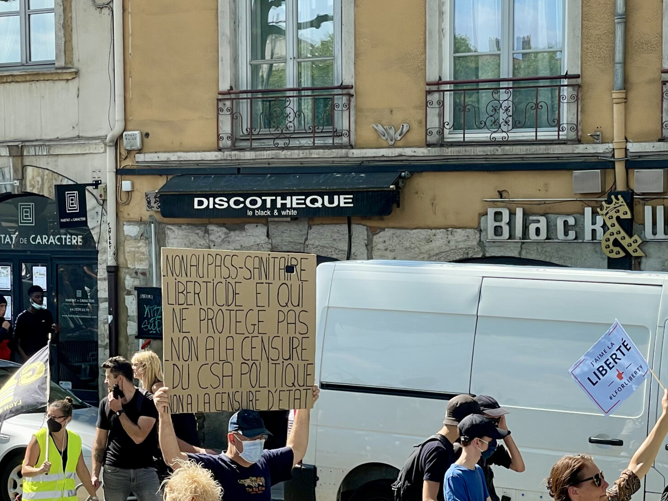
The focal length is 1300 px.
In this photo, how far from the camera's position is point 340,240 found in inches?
642

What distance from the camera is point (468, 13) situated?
15.9 m

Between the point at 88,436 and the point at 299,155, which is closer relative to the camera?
the point at 88,436

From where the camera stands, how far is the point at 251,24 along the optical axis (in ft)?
56.2

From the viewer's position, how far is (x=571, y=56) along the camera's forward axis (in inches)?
599

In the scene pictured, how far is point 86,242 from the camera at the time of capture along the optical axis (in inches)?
725

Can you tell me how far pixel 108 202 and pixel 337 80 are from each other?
11.9 ft

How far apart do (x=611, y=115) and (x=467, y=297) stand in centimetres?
529

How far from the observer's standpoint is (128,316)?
17.7 metres

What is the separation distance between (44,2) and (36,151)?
84.7 inches

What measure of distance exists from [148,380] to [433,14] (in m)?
7.65

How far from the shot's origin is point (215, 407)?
26.1ft

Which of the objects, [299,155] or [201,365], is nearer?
[201,365]

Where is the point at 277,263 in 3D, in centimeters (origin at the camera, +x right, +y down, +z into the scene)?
(-37, 9, 850)

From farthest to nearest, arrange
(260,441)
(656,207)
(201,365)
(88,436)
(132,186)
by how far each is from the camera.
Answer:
(132,186), (656,207), (88,436), (201,365), (260,441)

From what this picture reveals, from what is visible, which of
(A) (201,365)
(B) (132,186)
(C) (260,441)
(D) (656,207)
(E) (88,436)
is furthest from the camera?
(B) (132,186)

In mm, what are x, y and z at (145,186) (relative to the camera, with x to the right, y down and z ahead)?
(-2548, -867, 17576)

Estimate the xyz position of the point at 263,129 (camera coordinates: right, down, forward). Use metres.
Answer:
(-0.91, -1.56, 16.95)

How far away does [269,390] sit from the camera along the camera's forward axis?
825cm

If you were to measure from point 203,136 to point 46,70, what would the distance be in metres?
2.80

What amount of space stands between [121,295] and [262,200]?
2742 mm

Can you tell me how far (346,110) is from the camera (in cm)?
1640

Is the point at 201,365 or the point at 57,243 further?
the point at 57,243
